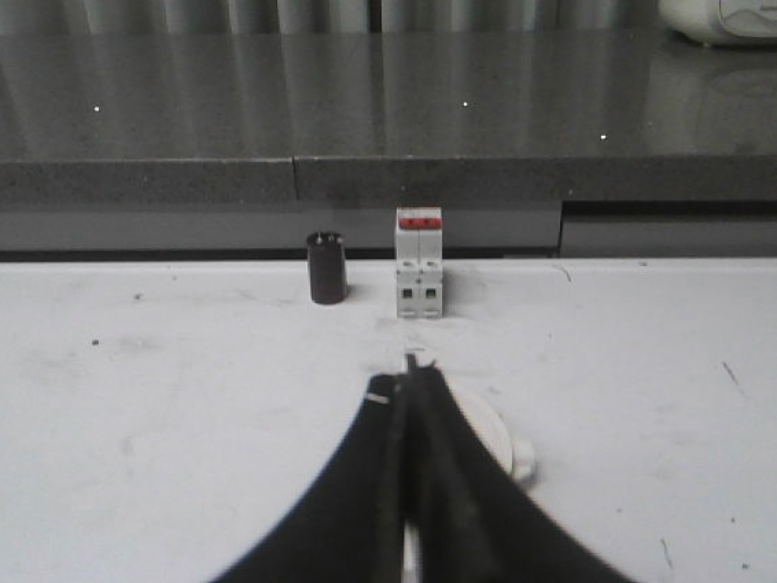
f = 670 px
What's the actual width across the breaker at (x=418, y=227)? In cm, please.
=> 3.4cm
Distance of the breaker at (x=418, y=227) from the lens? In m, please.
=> 0.498m
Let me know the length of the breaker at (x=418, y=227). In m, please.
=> 0.082m
